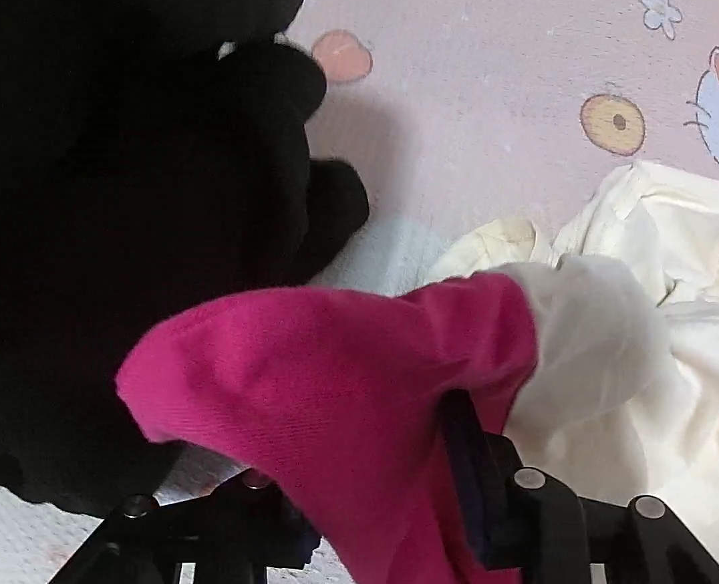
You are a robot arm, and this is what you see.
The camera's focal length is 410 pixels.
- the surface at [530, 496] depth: 71 millimetres
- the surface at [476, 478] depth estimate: 78 millimetres
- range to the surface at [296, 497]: 80 millimetres
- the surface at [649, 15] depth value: 233 millimetres
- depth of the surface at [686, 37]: 232 millimetres
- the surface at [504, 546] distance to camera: 63 millimetres
